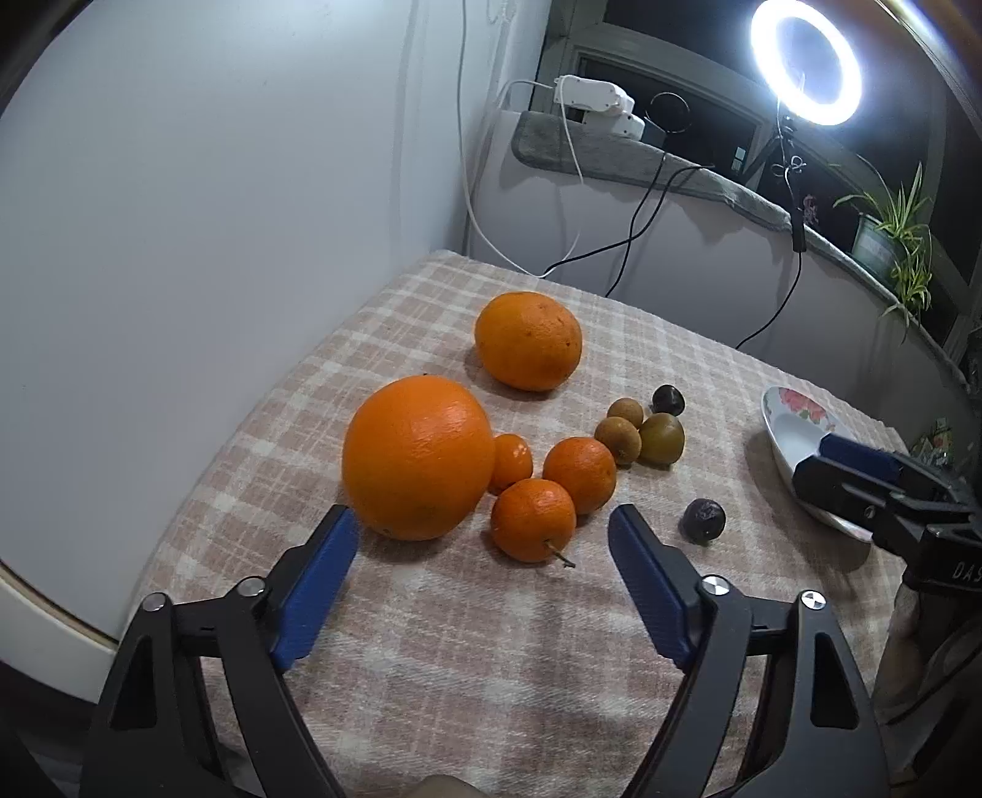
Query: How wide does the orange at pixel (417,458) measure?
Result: roughly 61 mm
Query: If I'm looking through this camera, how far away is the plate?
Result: roughly 265 mm
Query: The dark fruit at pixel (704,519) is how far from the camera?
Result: roughly 172 mm
